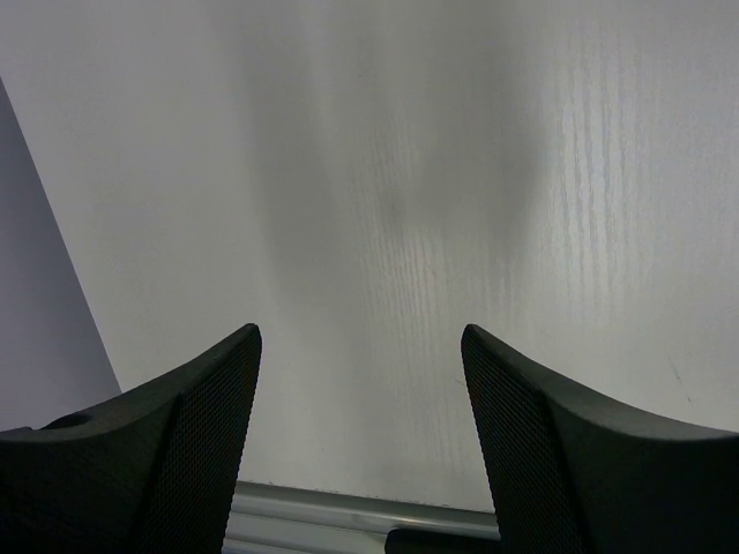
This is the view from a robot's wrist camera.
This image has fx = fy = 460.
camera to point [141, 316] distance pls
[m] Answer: 0.288 m
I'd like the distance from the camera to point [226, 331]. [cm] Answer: 27.1 cm
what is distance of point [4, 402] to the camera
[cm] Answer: 28.0 cm
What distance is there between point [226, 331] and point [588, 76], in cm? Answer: 22.5 cm
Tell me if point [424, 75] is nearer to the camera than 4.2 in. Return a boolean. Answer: false
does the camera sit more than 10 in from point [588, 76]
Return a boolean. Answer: false
